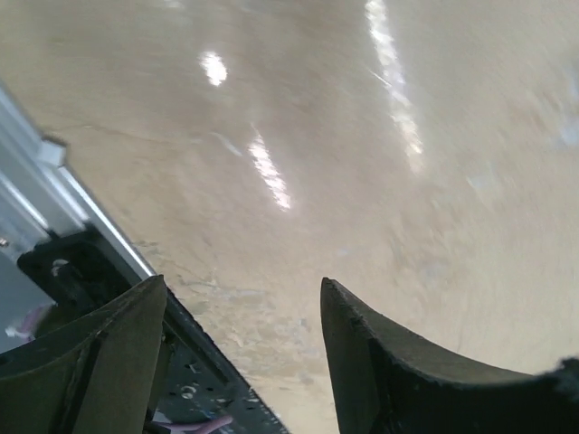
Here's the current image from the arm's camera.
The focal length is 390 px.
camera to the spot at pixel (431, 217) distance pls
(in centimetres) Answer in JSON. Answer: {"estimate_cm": 22.9}
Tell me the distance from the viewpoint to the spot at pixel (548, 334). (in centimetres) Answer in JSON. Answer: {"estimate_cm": 29.2}
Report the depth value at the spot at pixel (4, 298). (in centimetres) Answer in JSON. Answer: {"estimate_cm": 28.3}
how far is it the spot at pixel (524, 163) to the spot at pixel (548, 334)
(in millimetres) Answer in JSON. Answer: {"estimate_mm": 159}
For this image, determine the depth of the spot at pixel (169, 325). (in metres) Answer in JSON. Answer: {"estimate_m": 0.291}
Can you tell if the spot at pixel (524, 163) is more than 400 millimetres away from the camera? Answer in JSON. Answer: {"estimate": false}
